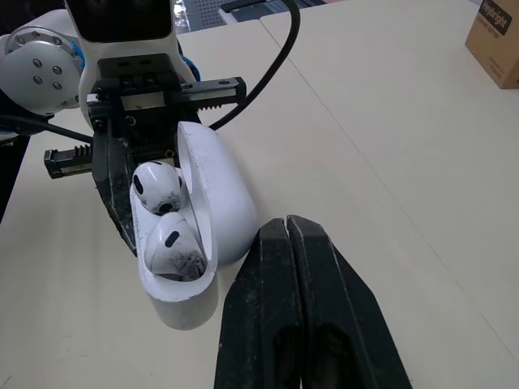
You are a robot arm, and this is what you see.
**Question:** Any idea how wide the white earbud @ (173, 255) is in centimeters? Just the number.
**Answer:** 1.3

